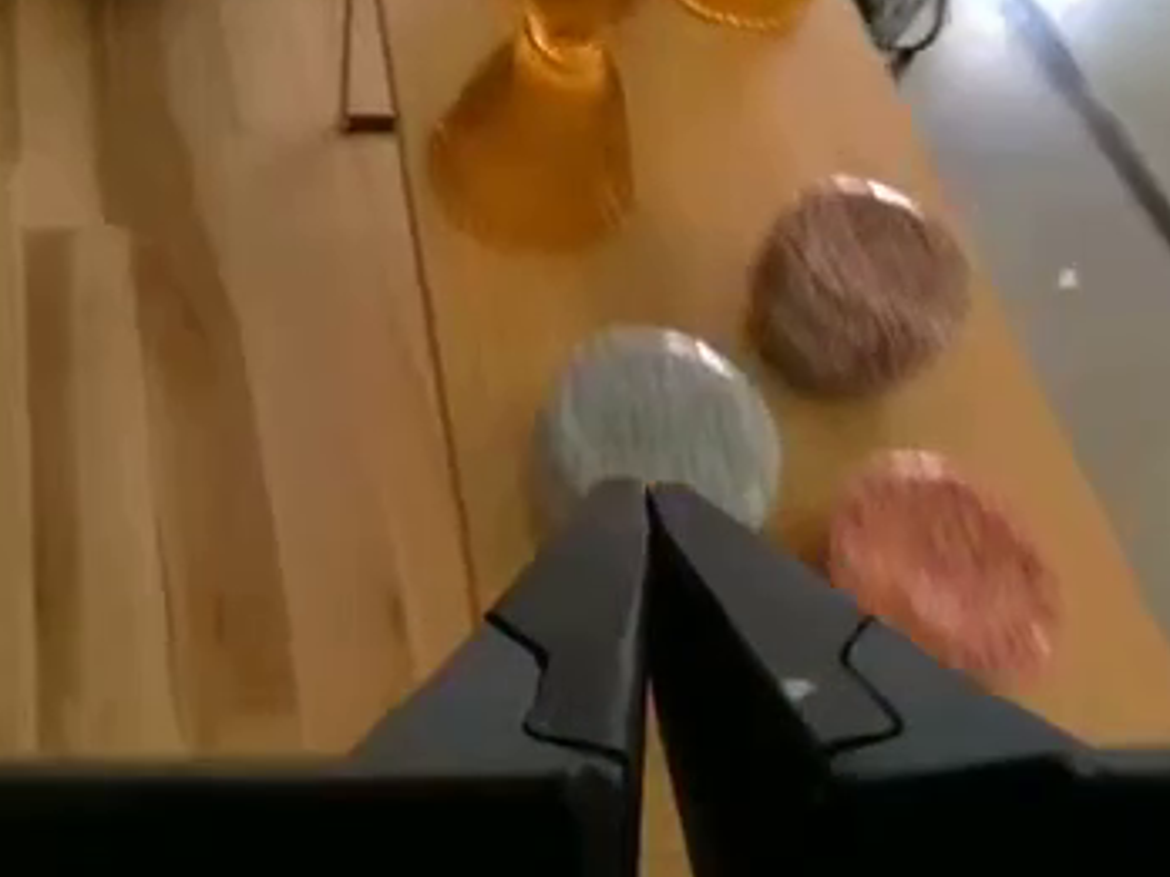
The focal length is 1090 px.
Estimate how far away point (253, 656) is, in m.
0.401
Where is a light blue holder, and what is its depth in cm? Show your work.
Pixel: (660, 431)
Edges: (542, 420), (777, 431)
Size in the image = √((777 − 542)² + (431 − 420)²) = 235 px
Actual size ≈ 5.9 cm
Distance = focal length × actual size / size in the image = 1090 × 5.9 / 235 = 27.4 cm
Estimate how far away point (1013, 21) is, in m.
2.174
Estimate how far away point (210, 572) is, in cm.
41.4
